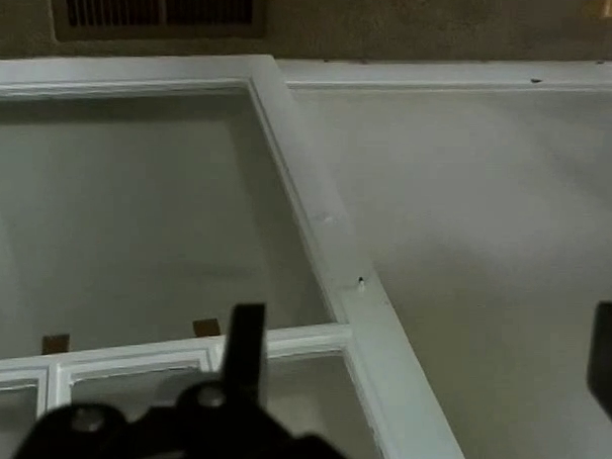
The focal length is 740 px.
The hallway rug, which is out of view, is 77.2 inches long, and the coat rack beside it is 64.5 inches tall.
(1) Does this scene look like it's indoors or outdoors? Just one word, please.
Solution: Indoors
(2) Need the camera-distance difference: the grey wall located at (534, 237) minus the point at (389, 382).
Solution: 28.9 cm.
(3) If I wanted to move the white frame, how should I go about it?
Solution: Grip it firmly by its solid outer edges and move it slowly, without pressing on the thin bars or the panels between them.
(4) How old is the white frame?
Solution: I can't tell its age from a photo.
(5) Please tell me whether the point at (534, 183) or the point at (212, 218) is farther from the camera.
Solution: The point at (534, 183).
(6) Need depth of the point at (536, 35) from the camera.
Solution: 133.5 cm.
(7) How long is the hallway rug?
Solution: The hallway rug is 77.2 inches long.
